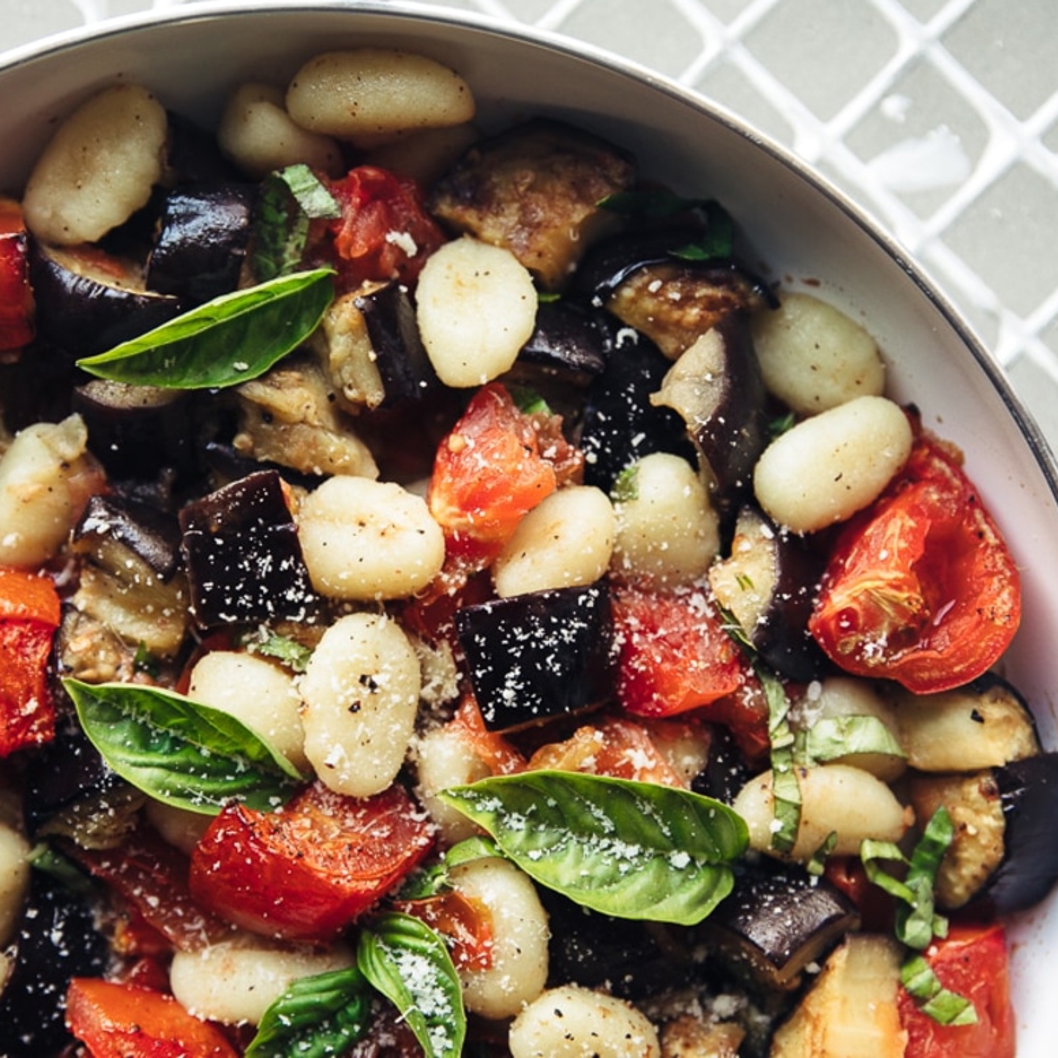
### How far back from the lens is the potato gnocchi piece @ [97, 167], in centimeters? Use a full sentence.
The estimated depth of the potato gnocchi piece @ [97, 167] from the camera is 31.3 cm.

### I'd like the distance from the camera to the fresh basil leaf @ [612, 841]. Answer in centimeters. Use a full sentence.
From the lens, the fresh basil leaf @ [612, 841] is about 30.0 cm away.

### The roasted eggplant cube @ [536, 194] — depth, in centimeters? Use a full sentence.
From the lens, the roasted eggplant cube @ [536, 194] is about 31.7 cm away.

